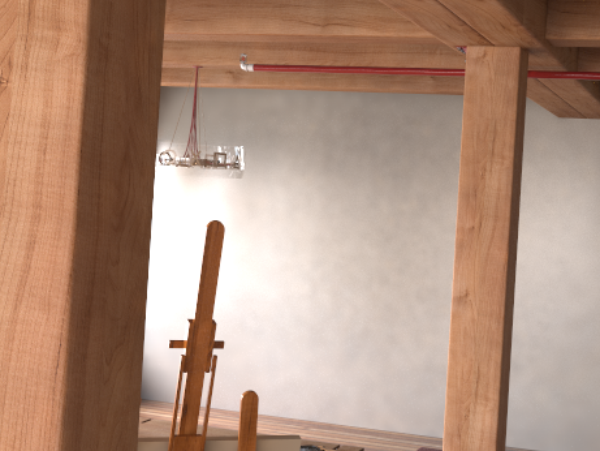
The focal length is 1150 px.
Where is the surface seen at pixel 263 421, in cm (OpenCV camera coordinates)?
(-35, 190, 1130)

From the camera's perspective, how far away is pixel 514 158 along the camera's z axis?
614cm

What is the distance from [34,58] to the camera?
2018mm

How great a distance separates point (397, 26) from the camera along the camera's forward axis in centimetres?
633

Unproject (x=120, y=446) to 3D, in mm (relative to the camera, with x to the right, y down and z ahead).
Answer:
(-339, 416, 2204)

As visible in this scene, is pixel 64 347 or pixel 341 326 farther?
pixel 341 326

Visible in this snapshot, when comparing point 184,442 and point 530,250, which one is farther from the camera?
point 530,250

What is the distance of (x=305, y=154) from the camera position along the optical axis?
453 inches

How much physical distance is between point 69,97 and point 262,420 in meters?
9.61

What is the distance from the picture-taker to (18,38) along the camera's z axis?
2028 millimetres

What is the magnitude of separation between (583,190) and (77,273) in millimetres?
9068

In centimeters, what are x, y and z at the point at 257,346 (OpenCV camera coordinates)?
(-43, 121, 1167)

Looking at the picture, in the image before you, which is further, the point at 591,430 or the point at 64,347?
the point at 591,430

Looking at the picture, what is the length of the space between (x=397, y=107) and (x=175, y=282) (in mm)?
2948

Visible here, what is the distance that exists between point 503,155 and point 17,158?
4.41m

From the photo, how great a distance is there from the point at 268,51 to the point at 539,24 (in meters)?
2.73

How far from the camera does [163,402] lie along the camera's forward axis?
12016 mm

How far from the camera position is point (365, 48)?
7.92 meters

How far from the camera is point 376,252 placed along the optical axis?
1125 cm

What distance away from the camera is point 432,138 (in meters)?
11.0

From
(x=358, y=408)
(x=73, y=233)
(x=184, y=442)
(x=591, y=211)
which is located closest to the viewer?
(x=73, y=233)

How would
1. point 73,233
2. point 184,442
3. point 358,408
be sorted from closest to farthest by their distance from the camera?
point 73,233 → point 184,442 → point 358,408

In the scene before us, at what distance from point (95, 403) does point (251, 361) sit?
9653 millimetres
